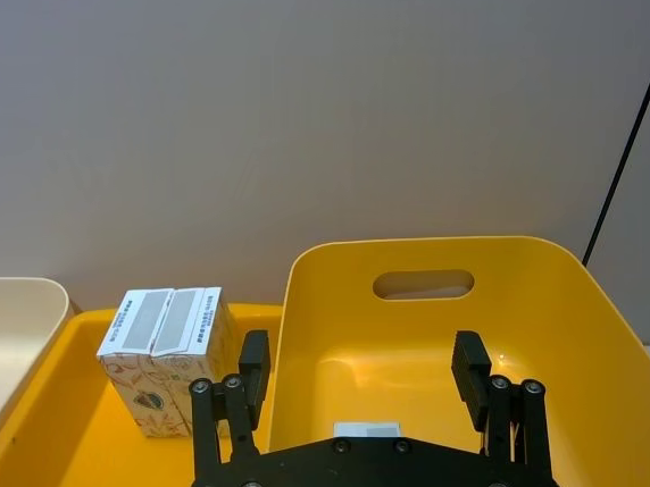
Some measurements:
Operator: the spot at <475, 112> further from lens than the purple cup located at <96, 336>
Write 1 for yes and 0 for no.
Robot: no purple cup in view
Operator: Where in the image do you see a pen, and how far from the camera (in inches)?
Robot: not in view
Operator: Measure the straight-line distance from the spot at <64, 56> to the spot at <16, 78>. [inches]
Robot: 1.5 inches
Operator: Distance of the deep yellow bin located at <560, 312> relative to the spot at <561, 164>? [inches]
Robot: 4.3 inches
